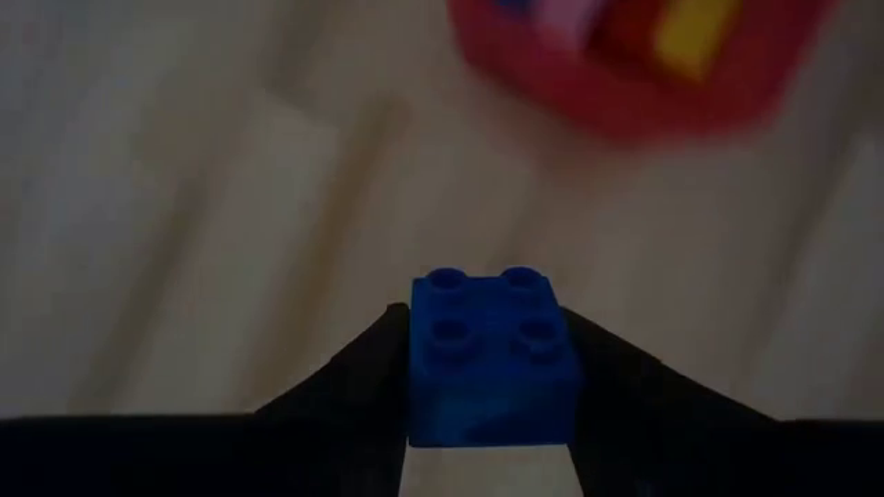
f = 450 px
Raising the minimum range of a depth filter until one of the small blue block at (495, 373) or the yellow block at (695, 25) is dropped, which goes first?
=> the small blue block
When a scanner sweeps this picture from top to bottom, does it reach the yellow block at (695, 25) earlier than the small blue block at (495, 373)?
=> yes
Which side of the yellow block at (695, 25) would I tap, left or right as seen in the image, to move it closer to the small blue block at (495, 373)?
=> right
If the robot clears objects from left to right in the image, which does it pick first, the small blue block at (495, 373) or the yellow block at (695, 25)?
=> the small blue block
